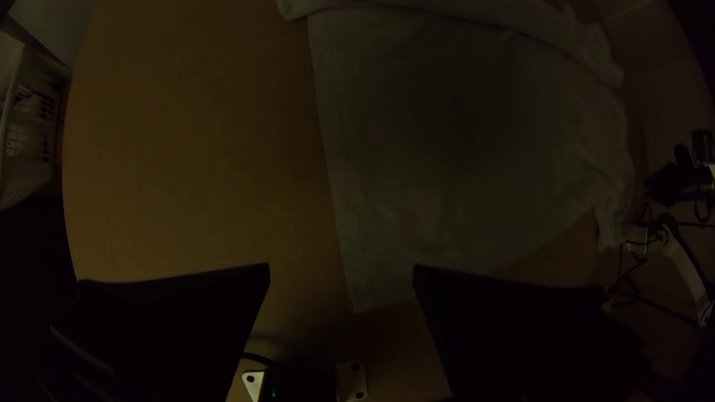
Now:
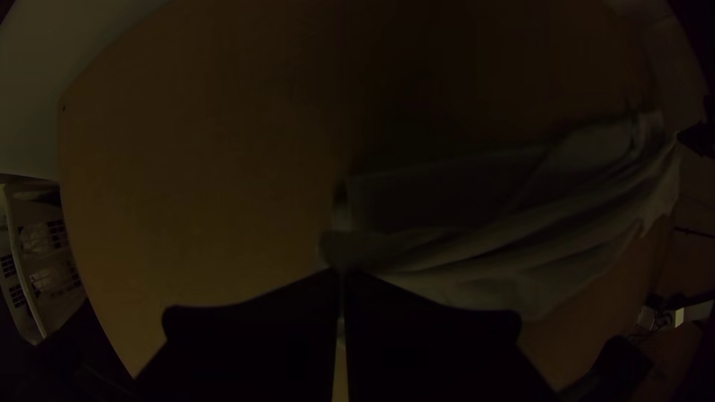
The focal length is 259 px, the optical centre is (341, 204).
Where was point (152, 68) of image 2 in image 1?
out of view
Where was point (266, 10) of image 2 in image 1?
out of view
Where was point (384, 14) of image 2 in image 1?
out of view
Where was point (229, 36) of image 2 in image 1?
out of view
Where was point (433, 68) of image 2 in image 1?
out of view
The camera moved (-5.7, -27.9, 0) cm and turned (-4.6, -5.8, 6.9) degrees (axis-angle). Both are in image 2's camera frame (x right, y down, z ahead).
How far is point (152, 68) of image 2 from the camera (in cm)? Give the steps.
In image 1: out of view, so can't triangulate
Depth by eye ≈ 15.8 cm
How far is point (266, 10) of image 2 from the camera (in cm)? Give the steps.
In image 1: out of view, so can't triangulate
Depth by eye ≈ 15.7 cm
